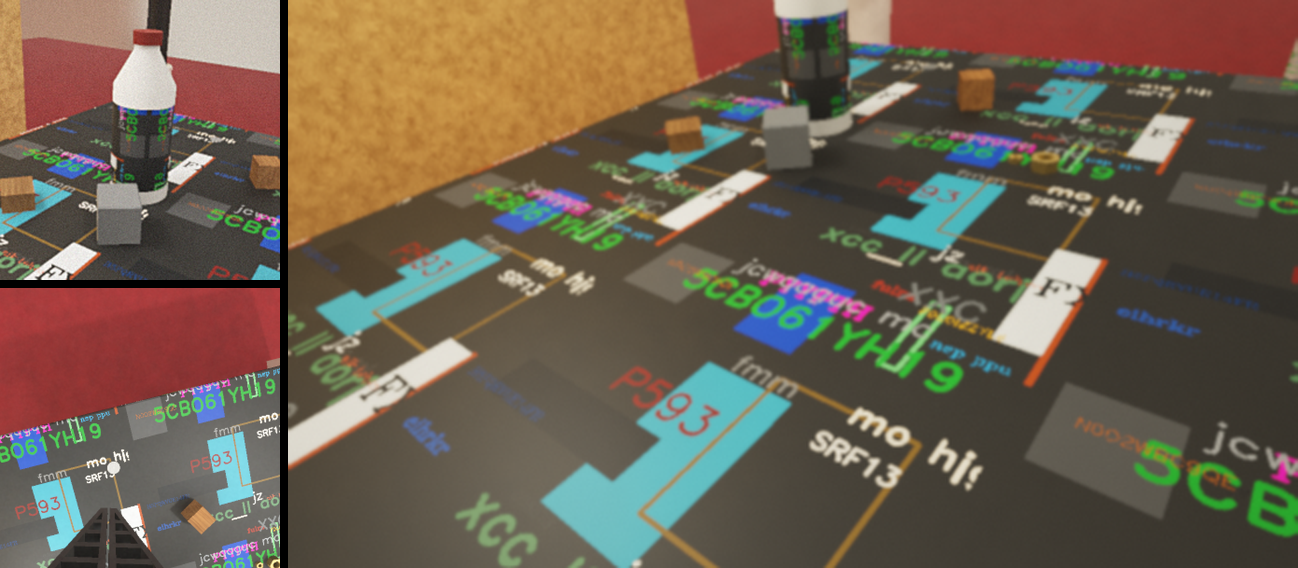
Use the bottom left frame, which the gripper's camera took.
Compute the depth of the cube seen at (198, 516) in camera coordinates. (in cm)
40.3
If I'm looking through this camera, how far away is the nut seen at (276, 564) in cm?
46.7
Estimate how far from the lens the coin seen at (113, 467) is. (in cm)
40.1
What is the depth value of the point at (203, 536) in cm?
44.1
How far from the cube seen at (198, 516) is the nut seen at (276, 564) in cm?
18.2
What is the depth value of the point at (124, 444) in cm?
40.3
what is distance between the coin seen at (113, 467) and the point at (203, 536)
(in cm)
18.5
